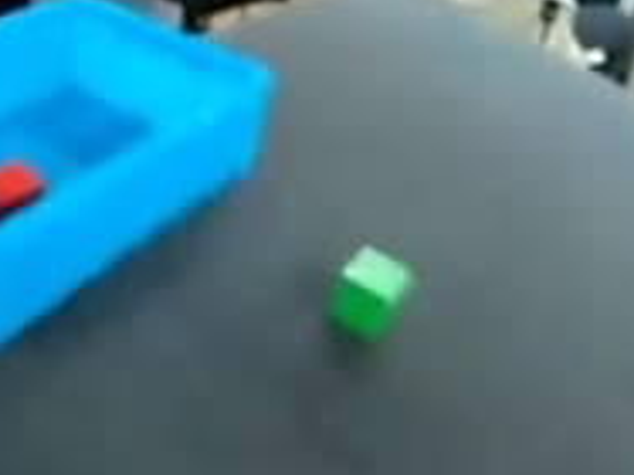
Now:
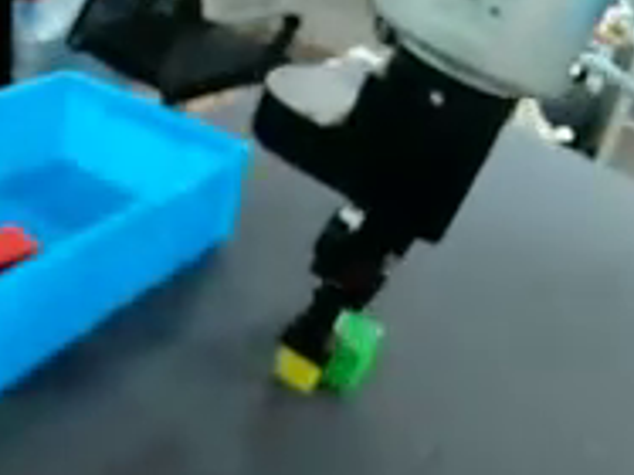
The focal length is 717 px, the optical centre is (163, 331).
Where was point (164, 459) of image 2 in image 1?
[176, 416]
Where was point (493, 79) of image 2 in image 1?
moved
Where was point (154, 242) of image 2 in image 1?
[168, 181]
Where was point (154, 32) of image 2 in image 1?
out of view
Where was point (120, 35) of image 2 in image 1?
out of view
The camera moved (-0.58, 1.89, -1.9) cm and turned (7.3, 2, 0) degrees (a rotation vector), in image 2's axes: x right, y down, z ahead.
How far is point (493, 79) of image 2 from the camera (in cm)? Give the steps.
In image 1: it moved, so can't triangulate
Depth by eye: about 25.2 cm
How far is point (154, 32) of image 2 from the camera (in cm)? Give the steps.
In image 1: out of view, so can't triangulate
Depth by eye: about 167.6 cm
